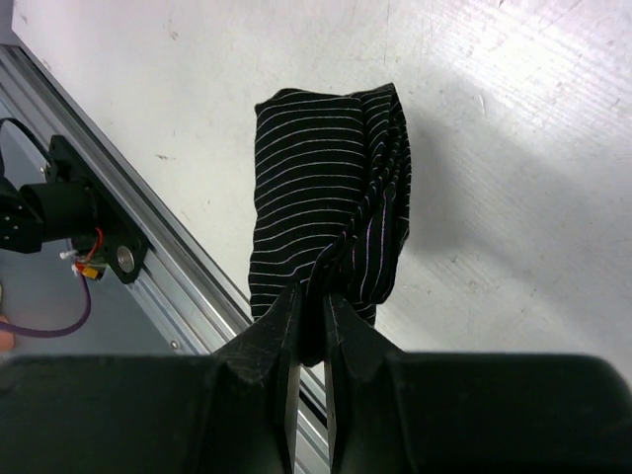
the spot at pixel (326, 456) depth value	0.324 meters
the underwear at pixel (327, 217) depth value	0.142 meters
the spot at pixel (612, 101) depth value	0.177 meters
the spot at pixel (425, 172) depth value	0.232 meters
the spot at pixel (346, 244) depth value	0.138 meters
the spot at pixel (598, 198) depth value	0.187 meters
